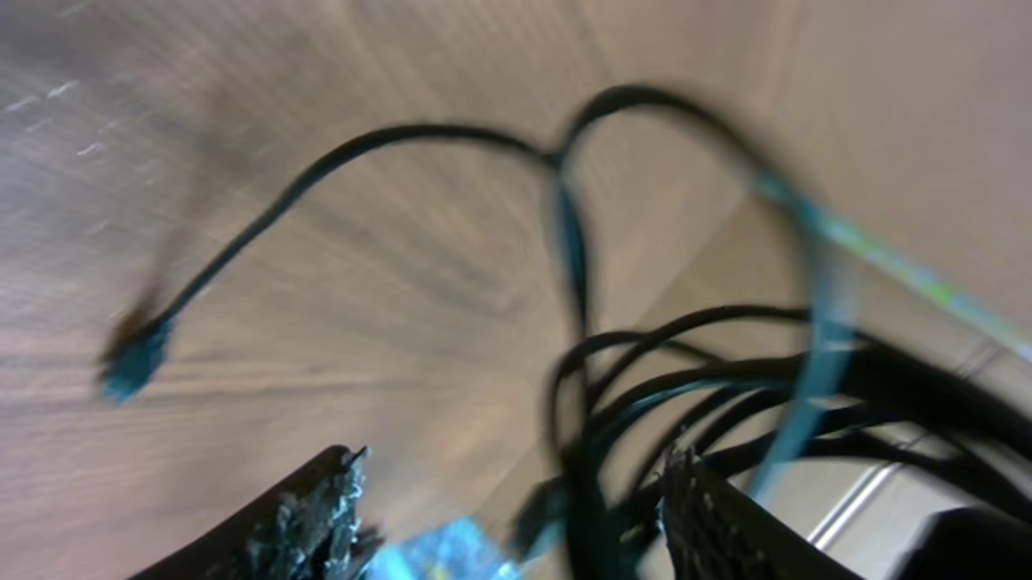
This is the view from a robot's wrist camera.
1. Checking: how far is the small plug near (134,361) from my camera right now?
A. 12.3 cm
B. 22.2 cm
B
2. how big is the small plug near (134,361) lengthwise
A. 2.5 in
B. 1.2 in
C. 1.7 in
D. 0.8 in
C
